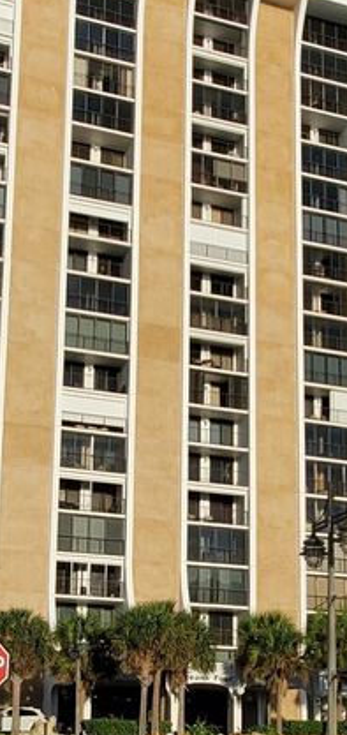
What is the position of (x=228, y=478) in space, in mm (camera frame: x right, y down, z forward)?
(3563, 7263, 60909)

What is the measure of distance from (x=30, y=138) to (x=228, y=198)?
45.9 ft

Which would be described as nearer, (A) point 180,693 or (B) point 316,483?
(A) point 180,693

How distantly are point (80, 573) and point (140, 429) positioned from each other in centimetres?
981

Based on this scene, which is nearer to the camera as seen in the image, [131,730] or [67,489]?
[131,730]

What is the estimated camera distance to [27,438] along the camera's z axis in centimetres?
5538

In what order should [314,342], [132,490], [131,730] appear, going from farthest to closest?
1. [314,342]
2. [132,490]
3. [131,730]

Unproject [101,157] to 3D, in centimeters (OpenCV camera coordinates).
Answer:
(-494, -1368, 6730)

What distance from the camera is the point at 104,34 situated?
226ft

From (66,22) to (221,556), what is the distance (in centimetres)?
3656

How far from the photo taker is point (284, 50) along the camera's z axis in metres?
73.8

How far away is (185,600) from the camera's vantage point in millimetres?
54912

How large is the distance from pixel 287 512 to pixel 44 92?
3109cm

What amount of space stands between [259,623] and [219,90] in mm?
38638

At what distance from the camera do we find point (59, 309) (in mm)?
59349

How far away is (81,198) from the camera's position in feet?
208

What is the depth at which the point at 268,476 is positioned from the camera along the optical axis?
6021cm

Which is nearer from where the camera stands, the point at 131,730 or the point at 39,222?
the point at 131,730

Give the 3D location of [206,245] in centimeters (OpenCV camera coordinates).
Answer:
(220, -778, 6592)

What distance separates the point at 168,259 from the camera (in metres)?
63.8

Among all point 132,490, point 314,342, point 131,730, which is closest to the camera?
point 131,730

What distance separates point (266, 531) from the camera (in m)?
58.8

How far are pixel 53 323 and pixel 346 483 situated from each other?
72.3ft
